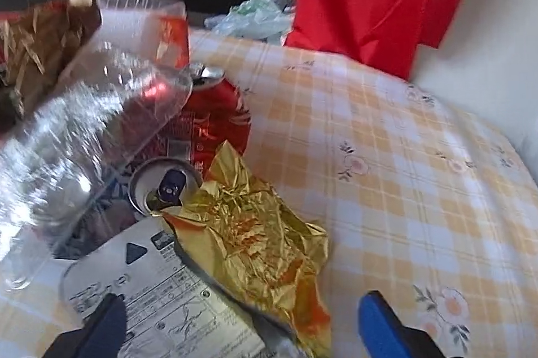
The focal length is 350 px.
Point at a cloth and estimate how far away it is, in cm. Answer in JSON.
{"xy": [433, 213], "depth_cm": 32.6}
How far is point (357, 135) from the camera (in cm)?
39.7
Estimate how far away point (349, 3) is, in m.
0.467
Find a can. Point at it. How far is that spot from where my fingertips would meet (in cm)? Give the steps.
Where the fingertips would meet: at (247, 303), depth ≈ 12.9 cm
Can: at (163, 183), depth ≈ 23.4 cm
Ahead = object depth - fingertip depth = 23.4 - 12.9 = 10.5 cm
Right of the fingertips ≈ -5.6 cm
Down from the fingertips ≈ -5.3 cm
Distance = sqrt(ahead^2 + right^2 + down^2) = sqrt(10.5^2 + (-5.6)^2 + (-5.3)^2) = 13.0 cm
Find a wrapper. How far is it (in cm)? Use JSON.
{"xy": [113, 99], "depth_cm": 20.3}
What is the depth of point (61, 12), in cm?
19.6
